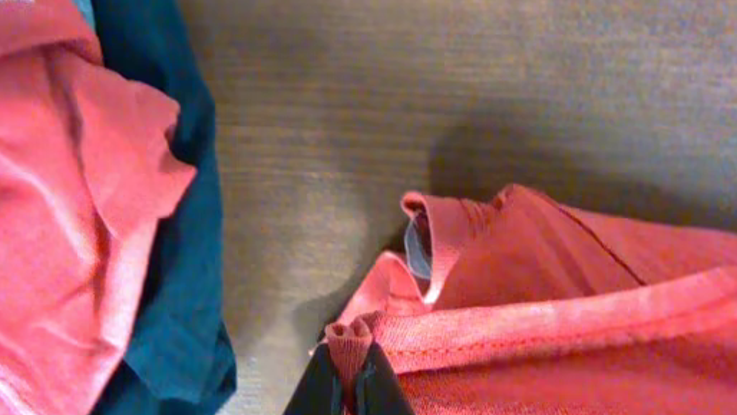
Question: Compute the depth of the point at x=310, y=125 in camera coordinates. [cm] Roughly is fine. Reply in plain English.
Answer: The distance from the camera to the point at x=310, y=125 is 22 cm.

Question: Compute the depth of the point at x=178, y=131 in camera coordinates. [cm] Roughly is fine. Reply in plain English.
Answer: The distance from the camera to the point at x=178, y=131 is 18 cm.

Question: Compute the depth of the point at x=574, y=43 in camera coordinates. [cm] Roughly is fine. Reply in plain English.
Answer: The distance from the camera to the point at x=574, y=43 is 22 cm.

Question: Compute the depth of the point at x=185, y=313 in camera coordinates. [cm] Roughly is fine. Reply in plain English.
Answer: The distance from the camera to the point at x=185, y=313 is 17 cm.

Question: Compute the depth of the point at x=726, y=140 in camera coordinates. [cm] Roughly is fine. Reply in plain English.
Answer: The distance from the camera to the point at x=726, y=140 is 23 cm.

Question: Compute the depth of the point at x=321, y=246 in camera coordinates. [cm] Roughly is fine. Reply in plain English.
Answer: The distance from the camera to the point at x=321, y=246 is 23 cm.

